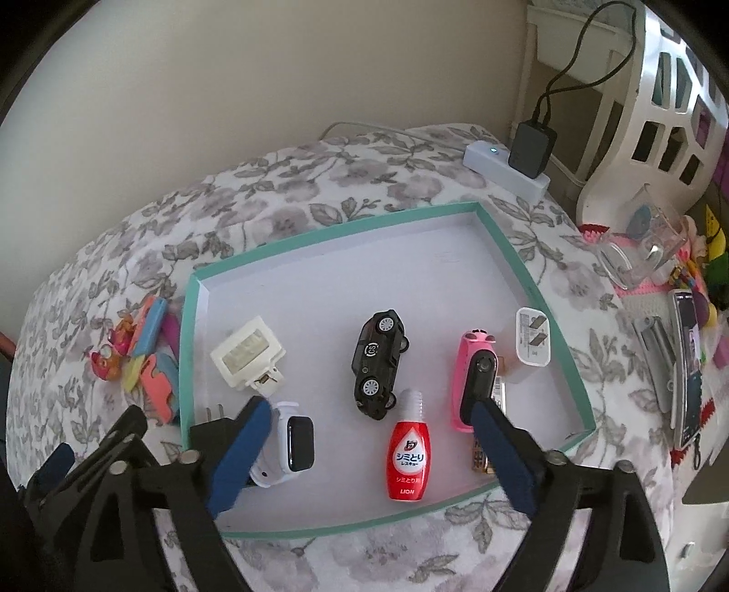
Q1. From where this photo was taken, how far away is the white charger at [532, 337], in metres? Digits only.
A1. 0.164

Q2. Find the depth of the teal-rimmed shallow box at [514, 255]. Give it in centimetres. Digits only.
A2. 21.7

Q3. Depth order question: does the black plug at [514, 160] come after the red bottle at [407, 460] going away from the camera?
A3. Yes.

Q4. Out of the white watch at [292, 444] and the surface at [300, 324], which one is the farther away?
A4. surface at [300, 324]

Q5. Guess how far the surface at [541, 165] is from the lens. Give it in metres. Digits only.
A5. 0.247

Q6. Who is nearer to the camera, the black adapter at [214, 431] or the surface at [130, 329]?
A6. black adapter at [214, 431]

